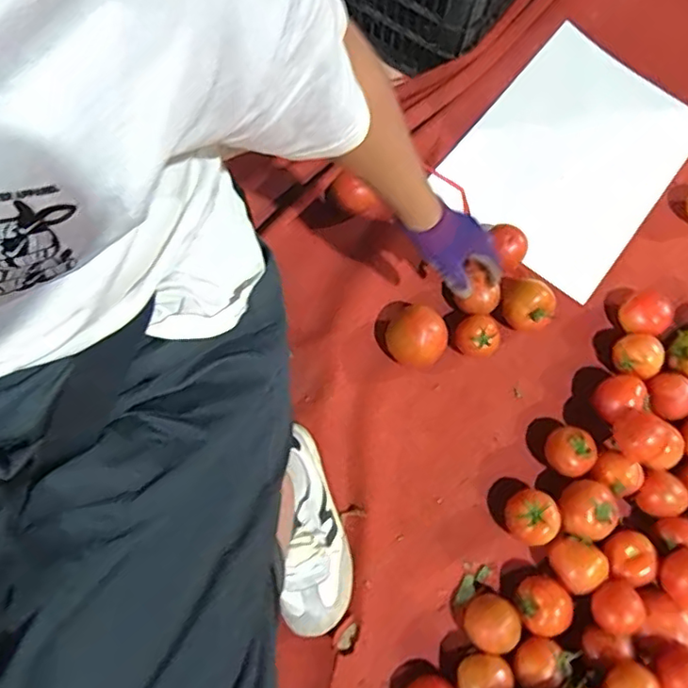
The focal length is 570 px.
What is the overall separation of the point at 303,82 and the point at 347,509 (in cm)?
56.7

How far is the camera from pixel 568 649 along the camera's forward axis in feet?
2.24

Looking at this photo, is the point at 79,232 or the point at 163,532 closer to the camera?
the point at 79,232

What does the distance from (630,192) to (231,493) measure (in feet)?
3.08

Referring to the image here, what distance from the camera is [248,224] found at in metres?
0.47

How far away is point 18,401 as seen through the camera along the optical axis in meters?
0.37

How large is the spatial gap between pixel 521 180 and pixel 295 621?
84.9 cm

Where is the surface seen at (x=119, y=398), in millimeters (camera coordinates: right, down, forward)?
(-152, 37, 387)

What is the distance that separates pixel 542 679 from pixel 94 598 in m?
0.52

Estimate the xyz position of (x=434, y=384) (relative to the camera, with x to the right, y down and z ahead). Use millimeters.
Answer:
(127, 58, 809)

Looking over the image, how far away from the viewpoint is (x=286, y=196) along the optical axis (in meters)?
0.84

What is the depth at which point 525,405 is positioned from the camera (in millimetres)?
798

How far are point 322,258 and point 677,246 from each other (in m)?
0.55

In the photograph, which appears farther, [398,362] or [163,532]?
[398,362]

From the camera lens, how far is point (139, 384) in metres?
0.39

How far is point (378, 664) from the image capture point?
0.70m

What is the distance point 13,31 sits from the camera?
16.7 cm

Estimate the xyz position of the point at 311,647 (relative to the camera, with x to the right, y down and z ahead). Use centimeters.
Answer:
(-3.8, 35.2, 66.5)

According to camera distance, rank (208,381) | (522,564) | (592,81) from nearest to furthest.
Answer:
(208,381)
(522,564)
(592,81)

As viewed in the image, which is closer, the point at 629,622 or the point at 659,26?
the point at 629,622

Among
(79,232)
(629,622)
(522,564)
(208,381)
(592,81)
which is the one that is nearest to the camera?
(79,232)

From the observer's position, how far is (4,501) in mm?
410

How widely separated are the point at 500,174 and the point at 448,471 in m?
0.60
